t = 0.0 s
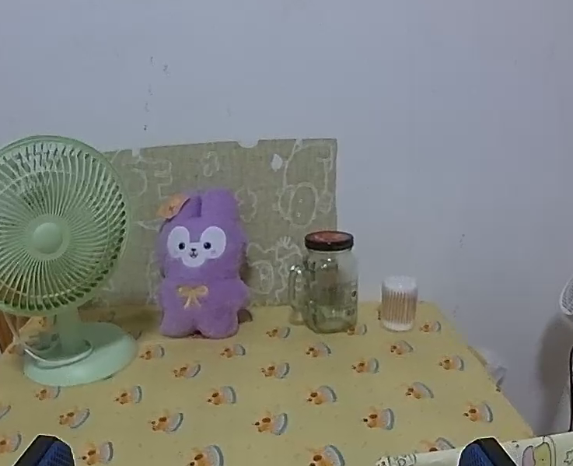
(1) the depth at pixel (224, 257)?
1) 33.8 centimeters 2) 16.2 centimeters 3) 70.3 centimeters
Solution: 3)
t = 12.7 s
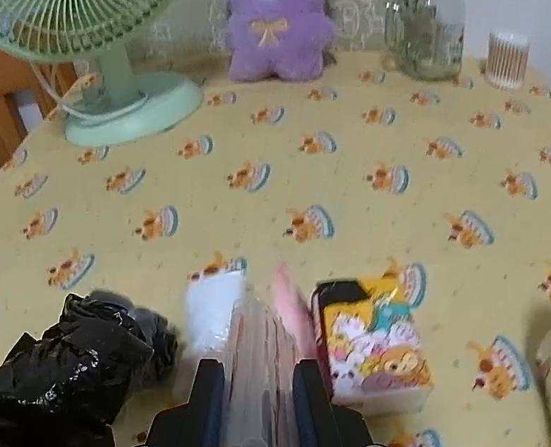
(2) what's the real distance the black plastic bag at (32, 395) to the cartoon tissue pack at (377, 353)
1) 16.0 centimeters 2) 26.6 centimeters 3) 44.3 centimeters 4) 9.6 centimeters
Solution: 1)
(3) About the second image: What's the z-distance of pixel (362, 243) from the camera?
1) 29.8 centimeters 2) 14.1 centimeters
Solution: 1)
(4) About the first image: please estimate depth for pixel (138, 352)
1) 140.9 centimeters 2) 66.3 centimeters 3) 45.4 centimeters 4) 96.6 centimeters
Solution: 2)
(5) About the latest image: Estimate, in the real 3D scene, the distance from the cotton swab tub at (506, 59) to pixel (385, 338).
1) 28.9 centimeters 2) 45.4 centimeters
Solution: 2)
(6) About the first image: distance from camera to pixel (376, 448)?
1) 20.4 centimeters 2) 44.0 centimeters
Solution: 2)
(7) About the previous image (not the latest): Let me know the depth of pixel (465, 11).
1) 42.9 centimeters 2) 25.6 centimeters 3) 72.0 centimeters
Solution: 3)
